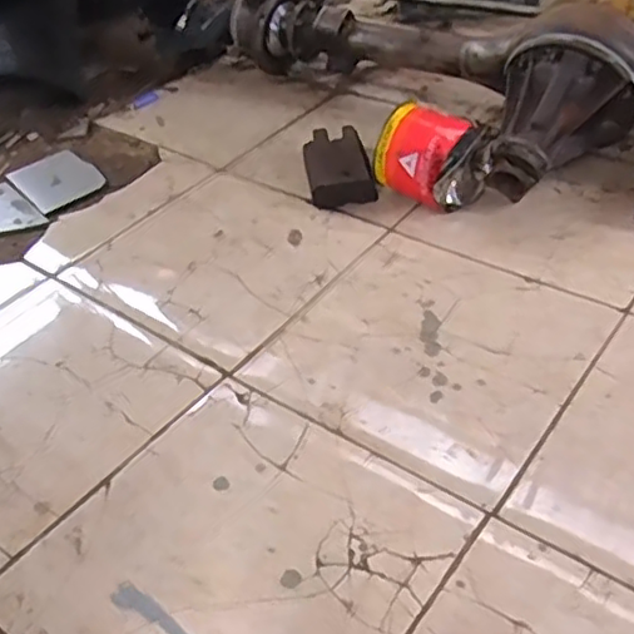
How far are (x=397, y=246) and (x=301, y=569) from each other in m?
0.59

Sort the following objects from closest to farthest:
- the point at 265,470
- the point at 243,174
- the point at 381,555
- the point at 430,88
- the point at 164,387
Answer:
the point at 381,555 < the point at 265,470 < the point at 164,387 < the point at 243,174 < the point at 430,88

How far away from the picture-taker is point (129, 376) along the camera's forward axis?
1.04 metres

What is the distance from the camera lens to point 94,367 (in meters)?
1.06

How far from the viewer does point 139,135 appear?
1580 millimetres

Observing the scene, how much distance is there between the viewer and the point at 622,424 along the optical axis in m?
0.91

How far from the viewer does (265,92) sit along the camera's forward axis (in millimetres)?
1680

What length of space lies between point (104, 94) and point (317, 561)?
1309 millimetres

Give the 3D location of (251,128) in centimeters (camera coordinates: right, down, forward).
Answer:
(-13.9, -40.0, 156.3)

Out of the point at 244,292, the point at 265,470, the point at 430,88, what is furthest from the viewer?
the point at 430,88

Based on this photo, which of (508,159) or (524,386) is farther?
(508,159)

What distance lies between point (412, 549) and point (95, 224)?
0.84 meters

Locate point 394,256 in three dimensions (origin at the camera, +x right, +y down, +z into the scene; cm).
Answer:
(12.6, -10.0, 120.5)

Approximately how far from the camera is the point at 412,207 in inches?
50.75

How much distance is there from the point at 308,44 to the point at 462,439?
3.353 feet

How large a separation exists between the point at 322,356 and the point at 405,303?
16.2 centimetres

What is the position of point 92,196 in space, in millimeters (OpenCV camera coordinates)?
(-434, -234, 1432)

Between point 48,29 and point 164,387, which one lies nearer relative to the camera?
point 164,387

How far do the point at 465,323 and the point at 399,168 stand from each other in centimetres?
31.6

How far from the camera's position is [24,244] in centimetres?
129.4

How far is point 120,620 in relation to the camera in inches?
30.68

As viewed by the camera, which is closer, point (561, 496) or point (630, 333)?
point (561, 496)

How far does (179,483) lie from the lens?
90.3 cm
